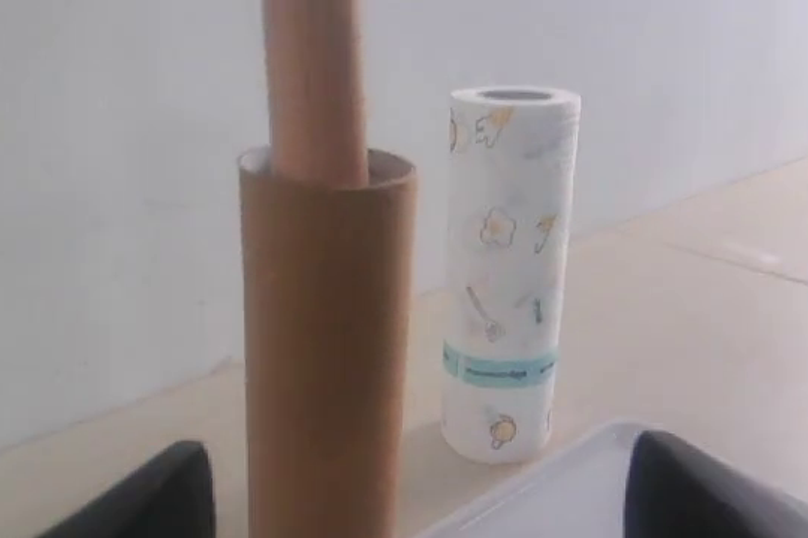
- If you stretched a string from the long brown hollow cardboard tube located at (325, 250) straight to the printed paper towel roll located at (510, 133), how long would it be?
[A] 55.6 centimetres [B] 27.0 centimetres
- B
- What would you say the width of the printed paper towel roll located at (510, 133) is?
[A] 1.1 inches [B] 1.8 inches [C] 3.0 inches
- C
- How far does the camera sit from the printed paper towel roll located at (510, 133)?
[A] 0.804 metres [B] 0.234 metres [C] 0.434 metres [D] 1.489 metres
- C
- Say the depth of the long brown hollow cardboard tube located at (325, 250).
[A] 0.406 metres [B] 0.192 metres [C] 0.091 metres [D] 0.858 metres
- B
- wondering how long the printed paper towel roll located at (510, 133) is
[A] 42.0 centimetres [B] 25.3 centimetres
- B
